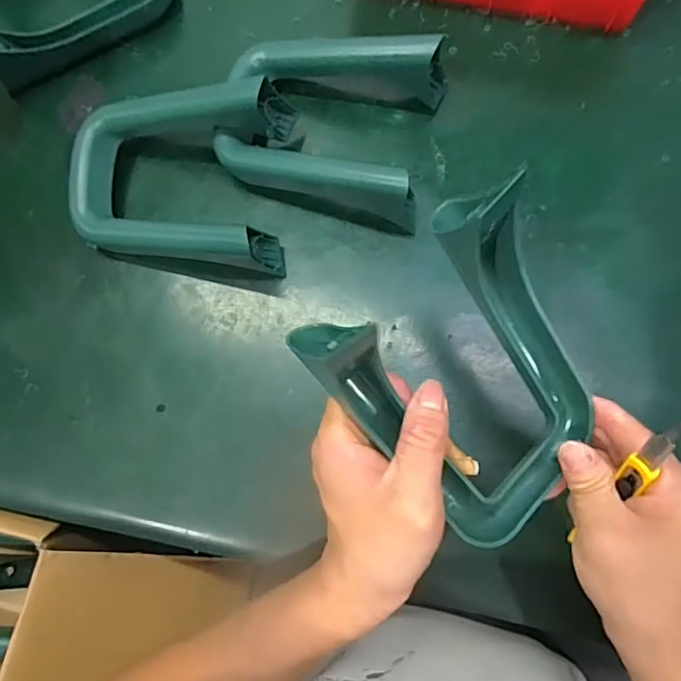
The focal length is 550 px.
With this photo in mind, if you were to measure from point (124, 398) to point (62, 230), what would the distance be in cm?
14.3

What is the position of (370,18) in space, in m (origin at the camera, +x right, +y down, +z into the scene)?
(0.026, -0.260, 0.466)

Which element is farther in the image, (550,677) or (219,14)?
(219,14)

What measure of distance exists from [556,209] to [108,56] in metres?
0.381

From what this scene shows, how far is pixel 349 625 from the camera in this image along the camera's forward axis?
0.850 feet

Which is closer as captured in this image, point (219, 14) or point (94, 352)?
point (94, 352)

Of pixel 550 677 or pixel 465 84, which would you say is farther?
pixel 465 84

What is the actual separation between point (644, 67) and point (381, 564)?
1.398ft

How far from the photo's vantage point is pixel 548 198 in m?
0.422

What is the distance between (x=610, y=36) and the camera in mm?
440

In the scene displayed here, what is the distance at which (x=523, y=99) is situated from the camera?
43.9cm

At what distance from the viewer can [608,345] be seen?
397 mm

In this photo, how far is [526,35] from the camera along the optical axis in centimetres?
44.9

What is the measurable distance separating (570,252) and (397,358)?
0.503ft

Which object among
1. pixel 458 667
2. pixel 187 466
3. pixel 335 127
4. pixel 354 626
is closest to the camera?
pixel 354 626

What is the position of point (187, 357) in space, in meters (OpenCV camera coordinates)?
(-0.113, 0.015, 0.422)

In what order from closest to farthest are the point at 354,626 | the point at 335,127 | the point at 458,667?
1. the point at 354,626
2. the point at 458,667
3. the point at 335,127

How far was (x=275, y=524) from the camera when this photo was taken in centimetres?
41.0

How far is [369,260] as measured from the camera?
425mm

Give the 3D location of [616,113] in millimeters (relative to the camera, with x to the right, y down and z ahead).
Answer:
(215, -174, 427)

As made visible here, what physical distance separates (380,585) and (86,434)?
0.270m

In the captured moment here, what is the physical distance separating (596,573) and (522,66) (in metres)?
0.380

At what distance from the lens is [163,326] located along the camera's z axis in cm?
42.9
